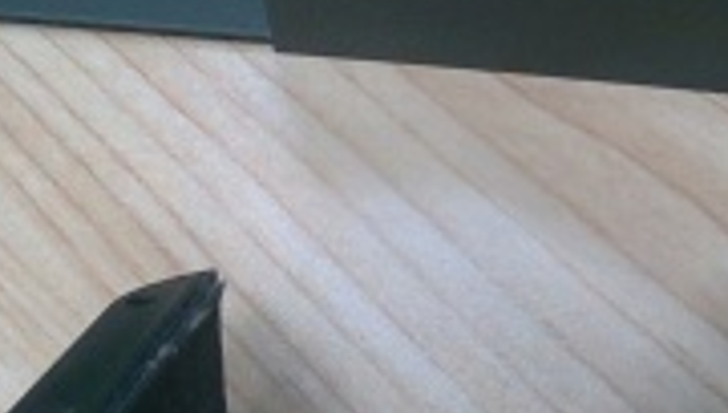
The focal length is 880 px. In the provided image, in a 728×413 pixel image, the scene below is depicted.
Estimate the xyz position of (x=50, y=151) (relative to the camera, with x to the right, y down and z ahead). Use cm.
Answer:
(-4.6, -0.8, 13.3)

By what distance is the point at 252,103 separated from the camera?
13.7 cm

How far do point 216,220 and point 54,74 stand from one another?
40 millimetres

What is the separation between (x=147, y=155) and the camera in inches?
5.19

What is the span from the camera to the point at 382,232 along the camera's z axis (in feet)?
0.399

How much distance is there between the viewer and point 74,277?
120mm

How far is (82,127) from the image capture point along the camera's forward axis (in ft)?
0.445

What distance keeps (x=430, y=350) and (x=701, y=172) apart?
0.048 meters

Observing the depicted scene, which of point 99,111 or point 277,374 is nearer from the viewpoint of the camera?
point 277,374

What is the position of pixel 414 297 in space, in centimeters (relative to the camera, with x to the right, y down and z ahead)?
(0.7, 1.2, 11.6)

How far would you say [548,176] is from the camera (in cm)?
12.6

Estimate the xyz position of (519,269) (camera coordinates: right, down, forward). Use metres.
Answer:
(0.021, 0.008, 0.117)

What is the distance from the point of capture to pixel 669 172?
0.125 metres

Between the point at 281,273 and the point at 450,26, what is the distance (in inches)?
1.74

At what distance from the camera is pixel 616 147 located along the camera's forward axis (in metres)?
0.128

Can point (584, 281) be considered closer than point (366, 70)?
Yes

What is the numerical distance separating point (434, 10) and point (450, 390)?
0.055 meters

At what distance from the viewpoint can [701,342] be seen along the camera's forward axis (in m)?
0.109

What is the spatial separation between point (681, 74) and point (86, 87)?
0.090m

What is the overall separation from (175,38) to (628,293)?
0.267 ft
